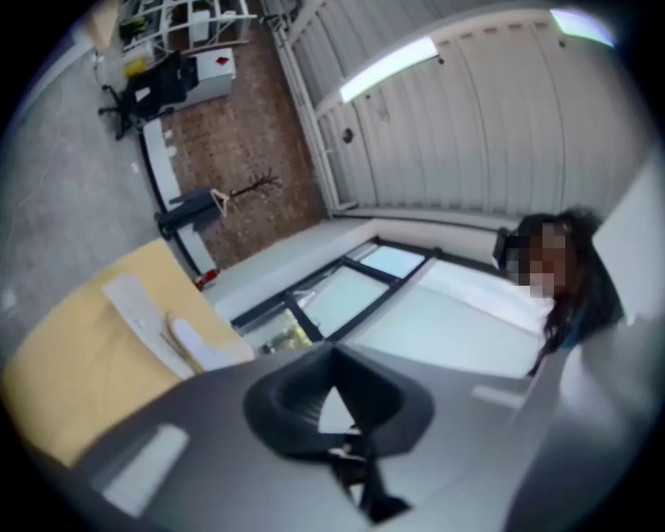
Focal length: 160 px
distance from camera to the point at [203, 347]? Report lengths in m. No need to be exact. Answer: ~0.3 m.
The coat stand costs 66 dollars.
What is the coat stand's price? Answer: The coat stand costs 66 dollars.
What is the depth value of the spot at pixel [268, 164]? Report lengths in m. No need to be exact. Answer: ~2.2 m.
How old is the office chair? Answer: The photo can't show how old the office chair is.
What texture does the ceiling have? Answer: The ceiling has a ribbed, corrugated look with parallel lines.
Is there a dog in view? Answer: No, there's no dog.
